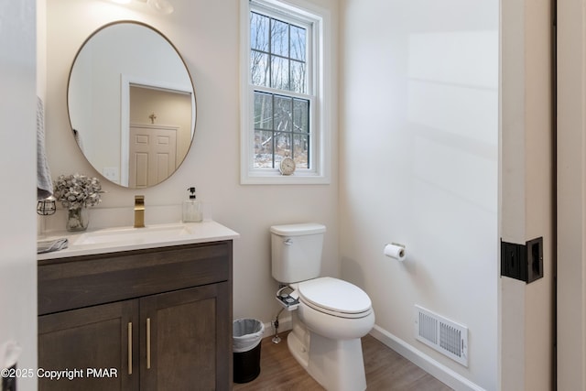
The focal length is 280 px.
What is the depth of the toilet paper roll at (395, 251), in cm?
177.9
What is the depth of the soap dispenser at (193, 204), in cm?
168.2
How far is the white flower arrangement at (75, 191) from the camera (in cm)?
136.3
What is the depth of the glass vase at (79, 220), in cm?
138.0
